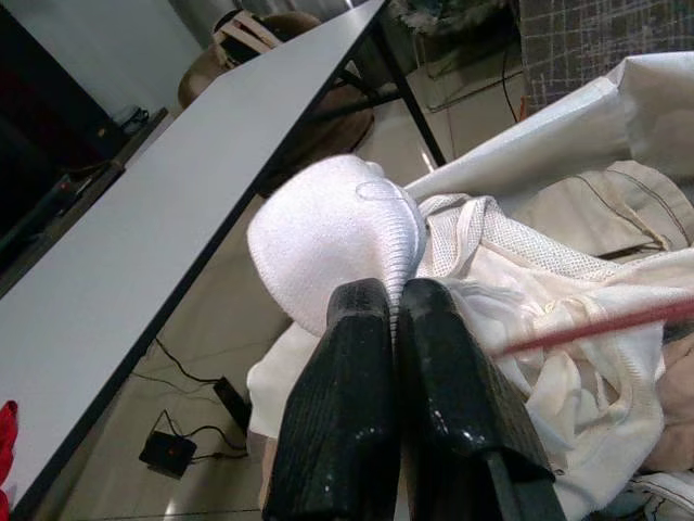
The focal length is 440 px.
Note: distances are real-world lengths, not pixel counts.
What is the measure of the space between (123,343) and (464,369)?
57.3 cm

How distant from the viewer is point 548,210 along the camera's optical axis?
1.131 ft

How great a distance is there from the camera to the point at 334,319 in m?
0.08

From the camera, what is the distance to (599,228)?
0.33 meters

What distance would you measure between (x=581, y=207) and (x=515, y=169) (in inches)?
2.26

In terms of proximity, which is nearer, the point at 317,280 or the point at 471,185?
the point at 317,280

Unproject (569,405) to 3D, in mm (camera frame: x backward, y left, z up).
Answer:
(-211, -107, -69)

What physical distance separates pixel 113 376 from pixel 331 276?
19.56 inches

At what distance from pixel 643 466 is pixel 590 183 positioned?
0.22 meters

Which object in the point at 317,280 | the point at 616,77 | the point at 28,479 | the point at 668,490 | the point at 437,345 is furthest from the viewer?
the point at 28,479

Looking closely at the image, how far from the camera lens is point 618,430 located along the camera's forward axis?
0.648 feet

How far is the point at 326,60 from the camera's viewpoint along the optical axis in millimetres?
911

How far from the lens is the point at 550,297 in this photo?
0.30 m

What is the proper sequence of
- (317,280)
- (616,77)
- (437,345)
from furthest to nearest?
(616,77) → (317,280) → (437,345)

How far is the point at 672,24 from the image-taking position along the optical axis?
1.270 ft

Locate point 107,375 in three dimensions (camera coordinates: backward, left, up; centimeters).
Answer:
(-51.5, 28.5, -13.3)

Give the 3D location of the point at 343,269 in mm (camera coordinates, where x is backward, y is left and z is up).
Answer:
(-117, 2, -2)

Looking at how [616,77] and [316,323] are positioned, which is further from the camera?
[616,77]

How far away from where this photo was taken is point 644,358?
0.20 metres

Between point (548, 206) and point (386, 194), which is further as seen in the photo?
point (548, 206)

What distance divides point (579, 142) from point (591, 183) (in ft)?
0.11

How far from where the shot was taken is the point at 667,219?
322 mm
